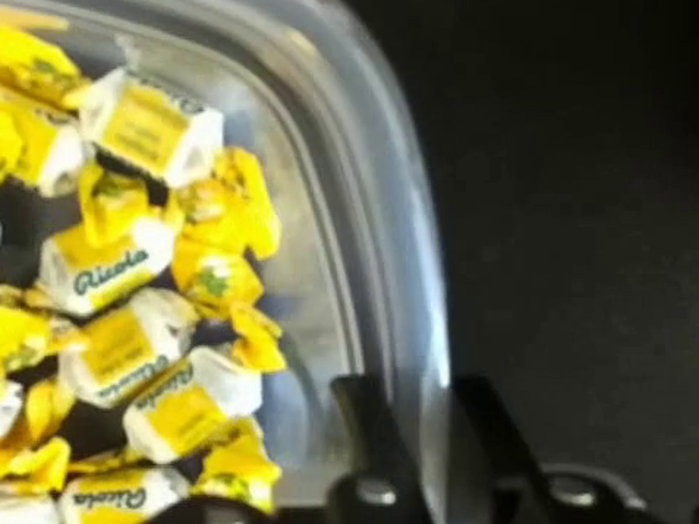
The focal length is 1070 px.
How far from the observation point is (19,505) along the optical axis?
178mm

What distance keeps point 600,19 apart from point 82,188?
9.7 cm

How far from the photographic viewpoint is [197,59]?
0.563ft

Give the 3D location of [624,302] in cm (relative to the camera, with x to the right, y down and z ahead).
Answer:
(5.2, 0.8, 21.3)

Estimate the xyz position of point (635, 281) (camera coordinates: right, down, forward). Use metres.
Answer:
(0.054, 0.004, 0.213)

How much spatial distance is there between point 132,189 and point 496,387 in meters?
0.082

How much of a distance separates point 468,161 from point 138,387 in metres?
0.074

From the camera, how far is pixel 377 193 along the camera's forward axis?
0.547 ft

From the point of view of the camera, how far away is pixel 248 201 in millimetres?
180

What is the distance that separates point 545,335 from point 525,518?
89 millimetres

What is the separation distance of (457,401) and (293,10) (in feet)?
0.204

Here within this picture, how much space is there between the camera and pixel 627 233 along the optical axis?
211 millimetres

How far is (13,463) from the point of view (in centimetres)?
17.8

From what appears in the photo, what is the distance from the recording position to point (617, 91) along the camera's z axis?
0.676ft

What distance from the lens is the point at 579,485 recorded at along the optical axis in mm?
133

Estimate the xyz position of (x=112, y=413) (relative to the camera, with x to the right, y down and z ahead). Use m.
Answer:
(-0.043, 0.028, 0.190)

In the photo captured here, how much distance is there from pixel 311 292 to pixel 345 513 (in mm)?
66

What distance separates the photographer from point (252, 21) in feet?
0.532
